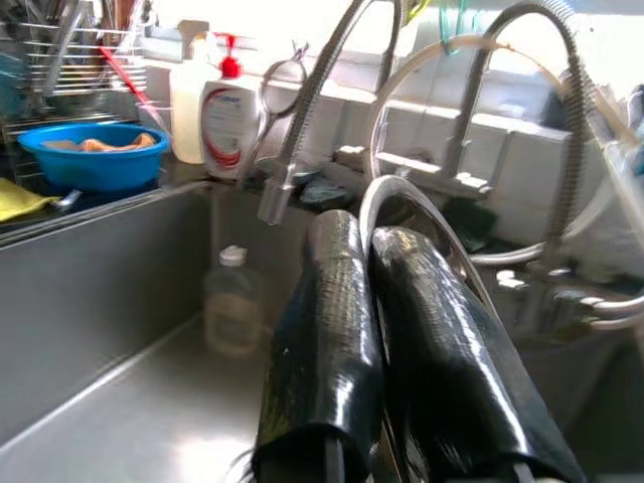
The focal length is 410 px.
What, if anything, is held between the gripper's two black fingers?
A curved, shiny metal rim or loop appears to be held between the fingers.
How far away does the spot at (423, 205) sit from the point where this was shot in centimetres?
approximately 17.2 cm
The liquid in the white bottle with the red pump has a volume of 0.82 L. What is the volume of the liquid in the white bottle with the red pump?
The liquid's volume is 0.82 L.
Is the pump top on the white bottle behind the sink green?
No, it's red.
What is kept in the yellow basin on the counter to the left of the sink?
The basin on the left is blue, not yellow, and it holds something tan or orange-brown.
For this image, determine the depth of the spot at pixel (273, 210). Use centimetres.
approximately 34.1 cm
